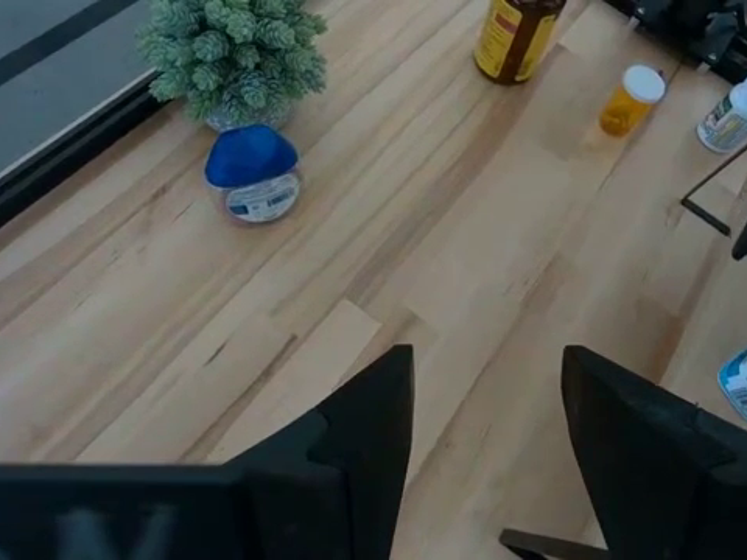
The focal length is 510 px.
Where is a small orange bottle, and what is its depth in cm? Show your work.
Pixel: (638, 92)
Edge pixels: (614, 92), (648, 111)
Apparent span = √((648 - 614)² + (111 - 92)²) = 39 px
True span ≈ 4.1 cm
Distance from the camera = focal length · true span / apparent span = 510 · 4.1 / 39 = 53.6 cm
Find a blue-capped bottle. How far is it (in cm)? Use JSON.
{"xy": [251, 168], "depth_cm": 37.9}
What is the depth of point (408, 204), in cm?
49.0
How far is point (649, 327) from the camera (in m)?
0.495
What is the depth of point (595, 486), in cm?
8.8
